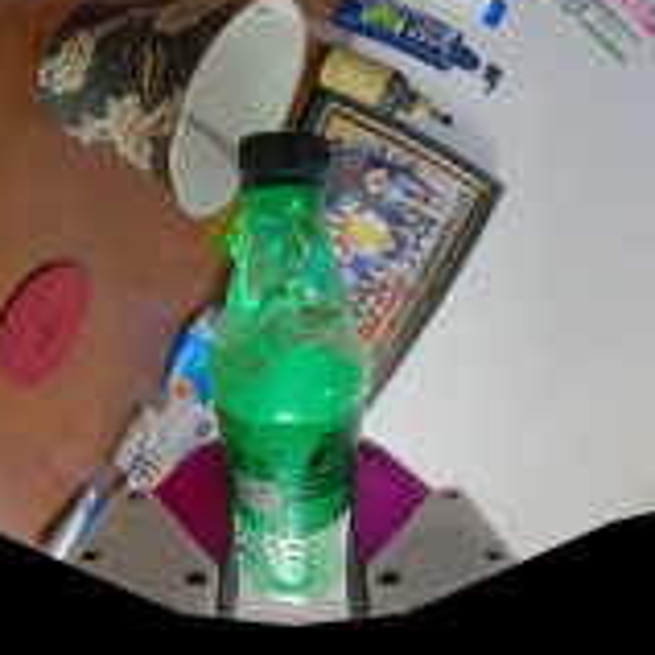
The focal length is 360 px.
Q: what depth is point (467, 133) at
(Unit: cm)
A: 54.6
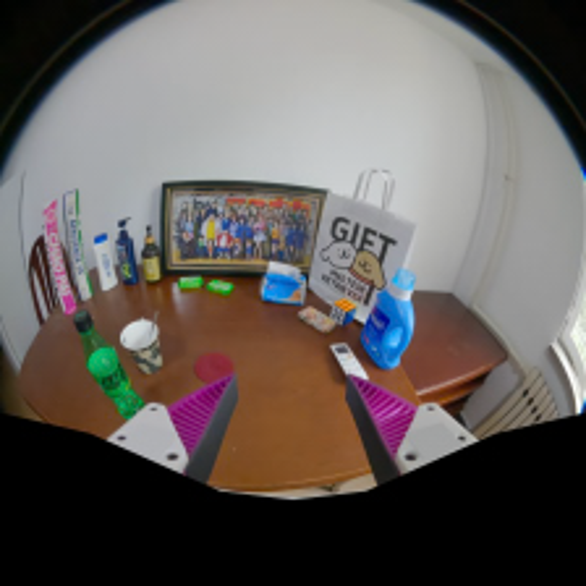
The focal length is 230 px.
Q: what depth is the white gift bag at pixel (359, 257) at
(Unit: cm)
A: 65.0
